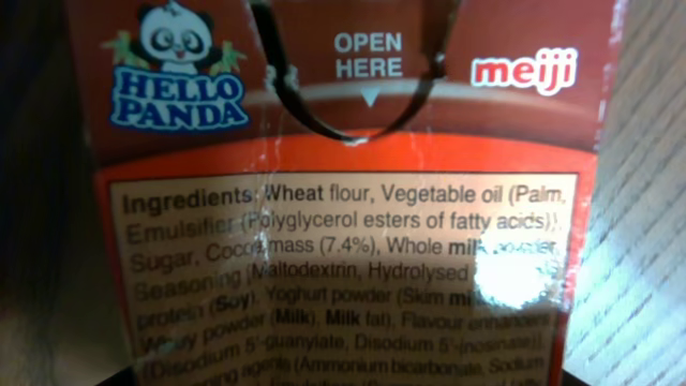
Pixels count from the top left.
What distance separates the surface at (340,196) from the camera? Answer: 5 cm
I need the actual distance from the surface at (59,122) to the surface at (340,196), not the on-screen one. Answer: 8 cm
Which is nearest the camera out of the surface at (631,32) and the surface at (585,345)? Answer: The surface at (631,32)
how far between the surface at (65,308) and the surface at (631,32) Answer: 16 cm
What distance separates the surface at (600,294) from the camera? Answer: 10 cm
